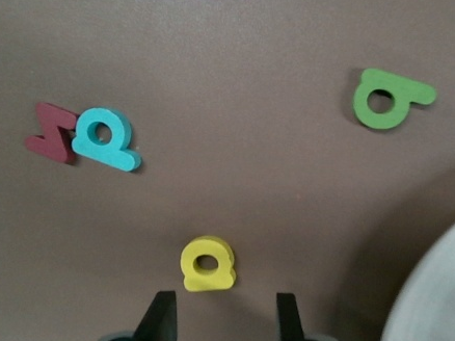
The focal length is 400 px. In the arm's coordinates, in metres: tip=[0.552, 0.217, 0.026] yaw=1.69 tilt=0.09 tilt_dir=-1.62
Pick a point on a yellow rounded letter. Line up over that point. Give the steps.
Yellow rounded letter: pixel (208, 263)
Going straight down, the gripper lands at: (237, 285)
Gap right in the picture ≈ -0.014 m
Gap up in the picture ≈ 0.011 m
Picture right, in the arm's axes = (cos(yaw), sin(yaw)) = (cos(1.69), sin(1.69)) = (-0.119, 0.993)
Picture up, in the arm's axes = (-sin(yaw), cos(yaw)) = (-0.993, -0.119)
Move = gap right * picture right + gap up * picture up = -0.014 * (-0.119, 0.993) + 0.011 * (-0.993, -0.119) = (-0.009, -0.015) m
New position = tip + move = (0.552, 0.217) + (-0.009, -0.015) = (0.543, 0.202) m
Distance to move = sqrt((-0.009)^2 + (-0.015)^2) = 0.017 m
Lined up before the move (within 0.02 m)? 0.017 < 0.02, so yes
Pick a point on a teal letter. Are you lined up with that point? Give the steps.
Teal letter: pixel (107, 139)
Going straight down, the gripper lands at: (237, 285)
Gap right in the picture ≈ -0.061 m
Gap up in the picture ≈ 0.072 m
Picture right, in the arm's axes = (cos(yaw), sin(yaw)) = (cos(1.69), sin(1.69)) = (-0.119, 0.993)
Picture up, in the arm's axes = (-sin(yaw), cos(yaw)) = (-0.993, -0.119)
Move = gap right * picture right + gap up * picture up = -0.061 * (-0.119, 0.993) + 0.072 * (-0.993, -0.119) = (-0.064, -0.069) m
New position = tip + move = (0.552, 0.217) + (-0.064, -0.069) = (0.488, 0.148) m
Distance to move = sqrt((-0.064)^2 + (-0.069)^2) = 0.094 m
Lined up (within 0.02 m)? 0.094 >= 0.02, so no
